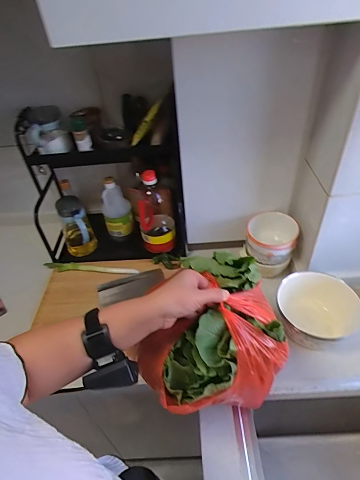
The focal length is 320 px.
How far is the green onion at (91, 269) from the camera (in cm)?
92.9
